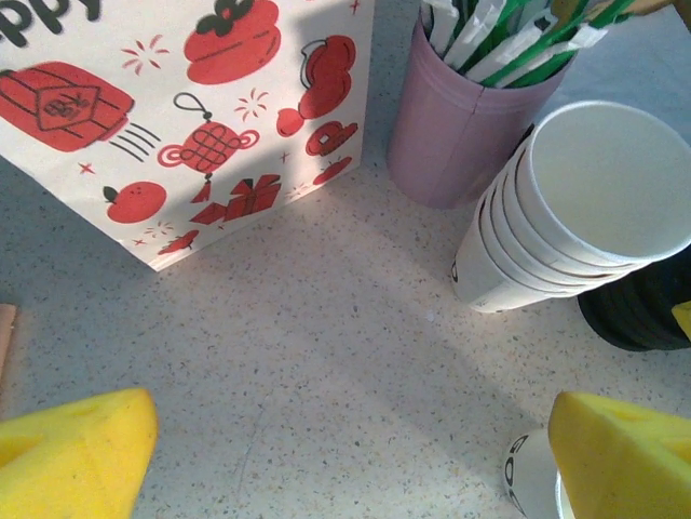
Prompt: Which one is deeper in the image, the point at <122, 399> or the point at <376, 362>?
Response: the point at <376, 362>

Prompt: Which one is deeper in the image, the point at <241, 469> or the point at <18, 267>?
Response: the point at <18, 267>

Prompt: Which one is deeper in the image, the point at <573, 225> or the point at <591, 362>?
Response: the point at <591, 362>

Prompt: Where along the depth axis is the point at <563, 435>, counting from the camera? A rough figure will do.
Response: 0.09m

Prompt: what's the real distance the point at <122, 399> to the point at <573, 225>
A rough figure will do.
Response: 0.25m

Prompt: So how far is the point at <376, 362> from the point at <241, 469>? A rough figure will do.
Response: 0.13m

